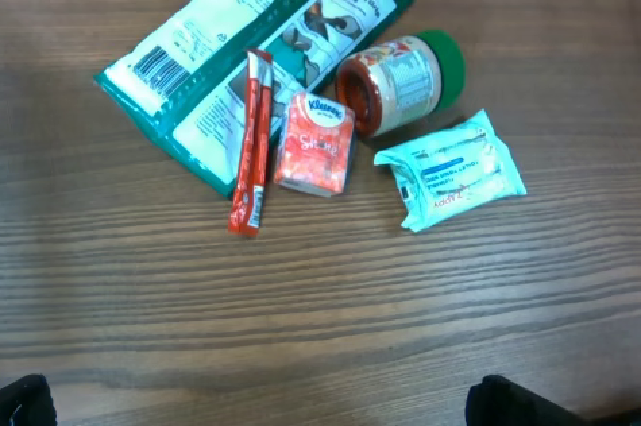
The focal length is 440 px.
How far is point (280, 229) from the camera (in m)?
0.361
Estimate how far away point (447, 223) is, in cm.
38.9
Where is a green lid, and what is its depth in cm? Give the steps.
Pixel: (437, 39)
Edge pixels: (434, 30), (454, 102)
Apparent span = √((454 - 434)² + (102 - 30)²) = 75 px
Actual span ≈ 5.8 cm
Depth = focal length × actual span / apparent span = 440 × 5.8 / 75 = 34.0 cm
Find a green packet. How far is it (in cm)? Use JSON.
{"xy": [174, 82], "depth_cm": 34.5}
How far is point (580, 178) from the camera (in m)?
0.423
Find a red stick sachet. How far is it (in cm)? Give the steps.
Pixel: (246, 209)
Edge pixels: (243, 233), (264, 51)
Apparent span = √((264 - 243)² + (233 - 51)²) = 183 px
Actual span ≈ 15.1 cm
Depth = focal length × actual span / apparent span = 440 × 15.1 / 183 = 36.3 cm
